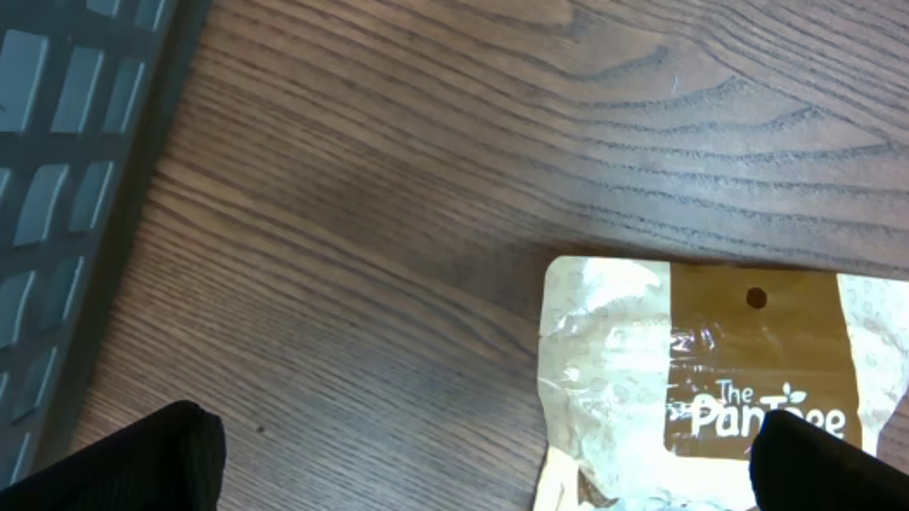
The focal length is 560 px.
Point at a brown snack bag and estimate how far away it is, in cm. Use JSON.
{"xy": [688, 347], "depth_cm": 18.8}
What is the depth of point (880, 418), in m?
0.206
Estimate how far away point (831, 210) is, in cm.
22.2
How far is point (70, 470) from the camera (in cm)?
6.8
